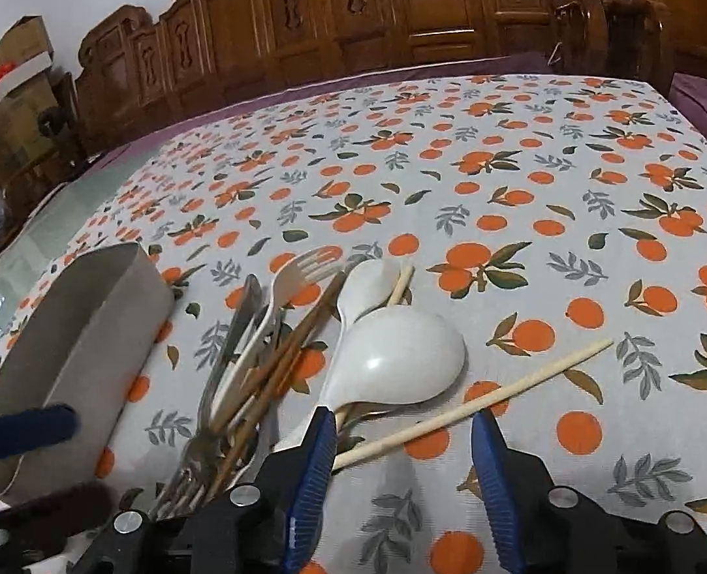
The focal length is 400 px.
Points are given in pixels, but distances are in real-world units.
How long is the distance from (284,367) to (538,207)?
20.2 cm

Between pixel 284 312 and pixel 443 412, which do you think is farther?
pixel 284 312

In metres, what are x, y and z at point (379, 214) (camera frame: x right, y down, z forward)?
(0.019, -0.055, 0.302)

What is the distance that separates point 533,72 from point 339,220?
32.86 inches

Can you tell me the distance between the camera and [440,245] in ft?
0.84

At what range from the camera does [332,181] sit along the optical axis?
1.195ft

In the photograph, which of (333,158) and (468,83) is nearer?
(333,158)

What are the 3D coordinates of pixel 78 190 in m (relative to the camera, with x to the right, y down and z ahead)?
(-0.657, -0.239, 0.773)

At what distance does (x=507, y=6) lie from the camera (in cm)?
89.7

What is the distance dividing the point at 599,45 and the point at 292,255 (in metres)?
0.59

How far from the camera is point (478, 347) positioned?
0.19 m

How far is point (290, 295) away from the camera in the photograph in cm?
26.1

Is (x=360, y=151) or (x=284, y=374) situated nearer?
(x=284, y=374)

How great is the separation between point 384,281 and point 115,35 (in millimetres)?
1966

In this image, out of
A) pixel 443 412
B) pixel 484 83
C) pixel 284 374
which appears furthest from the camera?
pixel 484 83

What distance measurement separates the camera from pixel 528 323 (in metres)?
0.19

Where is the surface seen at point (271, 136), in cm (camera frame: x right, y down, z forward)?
(-11.5, -20.6, 51.9)

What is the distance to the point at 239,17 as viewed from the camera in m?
1.17

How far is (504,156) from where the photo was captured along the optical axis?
325mm

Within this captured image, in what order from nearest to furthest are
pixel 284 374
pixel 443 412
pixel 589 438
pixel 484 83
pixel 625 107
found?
pixel 589 438, pixel 443 412, pixel 284 374, pixel 625 107, pixel 484 83

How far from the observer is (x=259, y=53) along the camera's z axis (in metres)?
1.23

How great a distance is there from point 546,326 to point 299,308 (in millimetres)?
146

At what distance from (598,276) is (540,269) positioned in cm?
3.6
